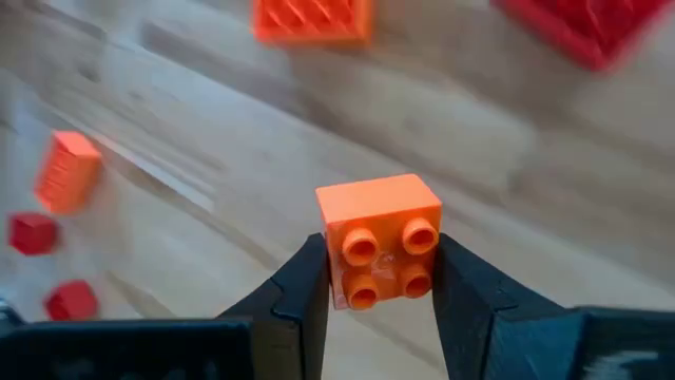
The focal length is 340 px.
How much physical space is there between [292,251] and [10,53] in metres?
0.361

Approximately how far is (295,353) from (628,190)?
0.162 meters

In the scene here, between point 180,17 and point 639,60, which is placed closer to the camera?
point 639,60

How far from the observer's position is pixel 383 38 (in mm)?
187

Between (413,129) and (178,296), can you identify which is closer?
(413,129)

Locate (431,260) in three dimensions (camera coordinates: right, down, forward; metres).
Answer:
(0.024, 0.019, 0.094)

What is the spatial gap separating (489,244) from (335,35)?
13.4cm

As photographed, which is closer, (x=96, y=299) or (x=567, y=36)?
(x=567, y=36)

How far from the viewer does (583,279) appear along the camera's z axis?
15.9 cm

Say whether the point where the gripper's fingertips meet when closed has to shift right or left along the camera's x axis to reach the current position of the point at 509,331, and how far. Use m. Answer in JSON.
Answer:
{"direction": "right", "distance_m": 0.017}

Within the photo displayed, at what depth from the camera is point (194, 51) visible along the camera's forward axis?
24.1 cm

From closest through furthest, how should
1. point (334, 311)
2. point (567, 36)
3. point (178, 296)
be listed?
1. point (567, 36)
2. point (334, 311)
3. point (178, 296)

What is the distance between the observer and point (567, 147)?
0.157m

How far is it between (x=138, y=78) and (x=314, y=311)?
0.885 ft

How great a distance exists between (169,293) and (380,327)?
175 millimetres

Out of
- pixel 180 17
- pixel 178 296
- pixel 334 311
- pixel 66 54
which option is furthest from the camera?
pixel 66 54

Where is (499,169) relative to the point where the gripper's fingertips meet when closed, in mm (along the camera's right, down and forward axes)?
(66, -29, 60)

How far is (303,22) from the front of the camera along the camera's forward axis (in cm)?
18.4

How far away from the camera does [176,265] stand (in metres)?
0.265

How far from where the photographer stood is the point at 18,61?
329 mm

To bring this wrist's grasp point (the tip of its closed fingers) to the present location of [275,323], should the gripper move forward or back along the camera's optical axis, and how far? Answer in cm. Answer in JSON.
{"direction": "back", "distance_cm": 5.5}

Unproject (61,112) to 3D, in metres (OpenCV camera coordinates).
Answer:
(-0.259, -0.072, 0.309)

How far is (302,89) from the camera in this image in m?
0.210

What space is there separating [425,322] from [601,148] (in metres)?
0.122

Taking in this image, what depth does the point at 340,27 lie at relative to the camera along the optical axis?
0.175 m

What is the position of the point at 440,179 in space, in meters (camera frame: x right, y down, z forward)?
(0.051, -0.006, 0.181)

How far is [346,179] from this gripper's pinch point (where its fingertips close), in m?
0.097
